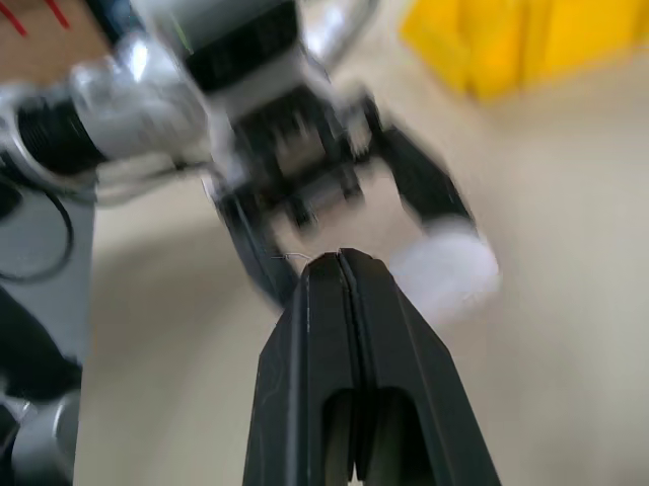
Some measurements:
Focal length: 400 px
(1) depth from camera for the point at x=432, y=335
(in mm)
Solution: 69mm
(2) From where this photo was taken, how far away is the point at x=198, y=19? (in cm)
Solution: 11.8cm
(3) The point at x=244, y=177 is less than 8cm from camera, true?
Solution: No
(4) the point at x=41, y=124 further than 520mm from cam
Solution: No
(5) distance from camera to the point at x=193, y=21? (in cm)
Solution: 11.8cm
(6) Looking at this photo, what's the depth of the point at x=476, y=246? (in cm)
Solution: 13.0cm
